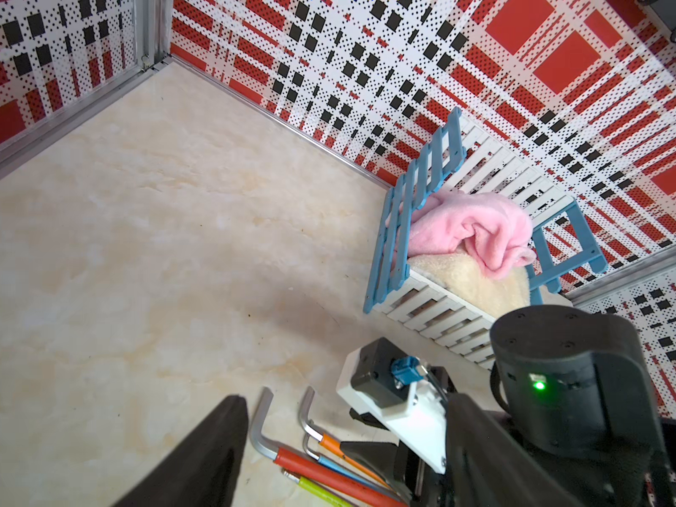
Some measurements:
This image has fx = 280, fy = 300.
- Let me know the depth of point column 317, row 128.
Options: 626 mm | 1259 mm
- 626 mm
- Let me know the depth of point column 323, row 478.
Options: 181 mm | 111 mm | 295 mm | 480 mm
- 295 mm
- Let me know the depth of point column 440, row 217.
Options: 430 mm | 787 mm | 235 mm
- 430 mm
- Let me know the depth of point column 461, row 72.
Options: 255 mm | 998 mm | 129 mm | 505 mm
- 505 mm
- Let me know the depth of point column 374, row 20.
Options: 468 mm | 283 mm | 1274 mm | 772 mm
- 468 mm
